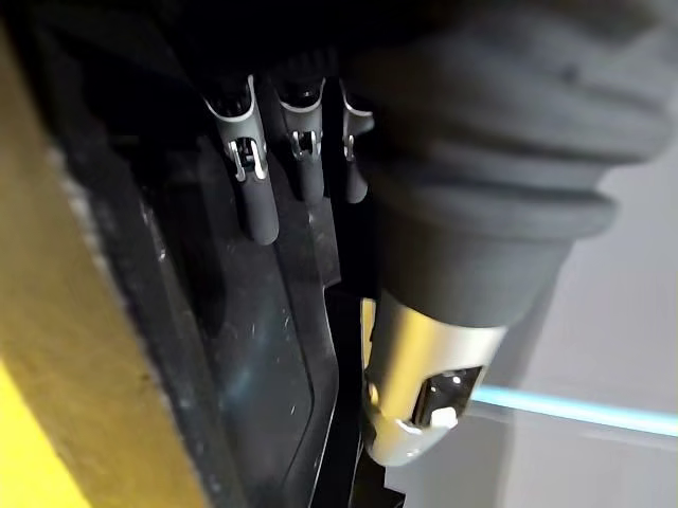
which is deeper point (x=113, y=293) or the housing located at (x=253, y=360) the housing located at (x=253, y=360)
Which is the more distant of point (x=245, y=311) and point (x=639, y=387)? point (x=639, y=387)
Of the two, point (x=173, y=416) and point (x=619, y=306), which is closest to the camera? point (x=173, y=416)
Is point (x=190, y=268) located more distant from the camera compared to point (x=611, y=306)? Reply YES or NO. NO
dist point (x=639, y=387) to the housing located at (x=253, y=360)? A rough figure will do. 757 mm
